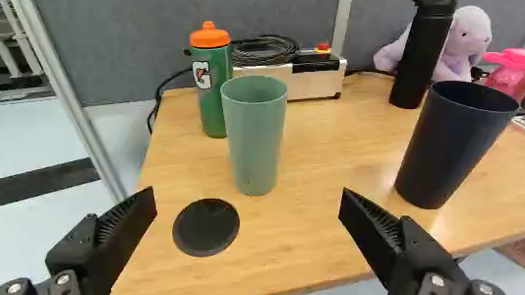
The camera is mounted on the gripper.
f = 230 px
how far the black disc at (x=205, y=226) from the purple plush at (x=468, y=41)
Just about 29.8 inches.
Roughly how long would you say the green cup at (x=261, y=133) is?
I'd guess 7.1 inches.
How much jaw opening does the black disc at (x=205, y=226) require?
3.6 inches wide.
Before I do anything, I need to know how wide the green cup at (x=261, y=133) is.
Looks like 2.8 inches.
